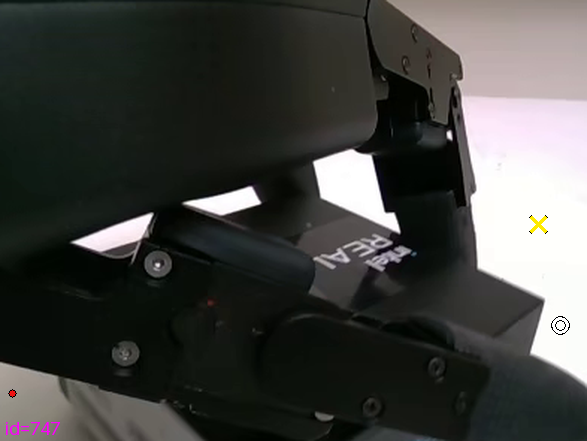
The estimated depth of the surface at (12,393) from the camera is 154 millimeters.
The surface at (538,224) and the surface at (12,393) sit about 199 millimeters from each other.
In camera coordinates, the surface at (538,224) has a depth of 238 millimeters.
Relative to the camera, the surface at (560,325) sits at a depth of 175 millimeters.
